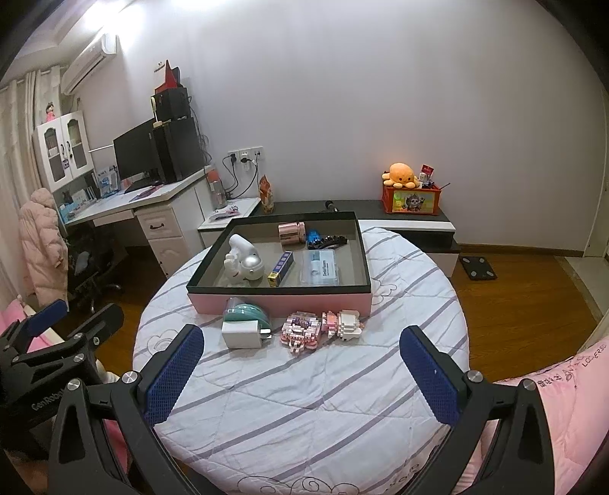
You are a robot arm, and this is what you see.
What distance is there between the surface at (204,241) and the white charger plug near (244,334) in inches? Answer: I'd say 47.1 in.
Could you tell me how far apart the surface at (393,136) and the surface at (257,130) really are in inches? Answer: About 32.5 in apart.
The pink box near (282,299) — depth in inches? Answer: I'd estimate 12.6 in.
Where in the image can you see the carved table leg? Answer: This image doesn't seem to have a carved table leg in it.
